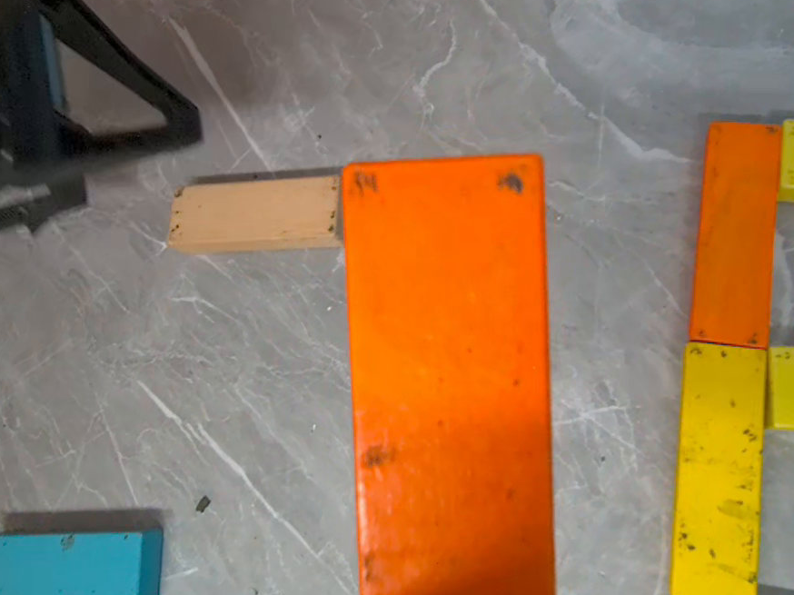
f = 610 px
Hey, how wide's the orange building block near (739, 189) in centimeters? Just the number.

3.0

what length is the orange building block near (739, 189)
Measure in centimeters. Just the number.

8.8

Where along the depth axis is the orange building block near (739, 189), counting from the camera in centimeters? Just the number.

25.3

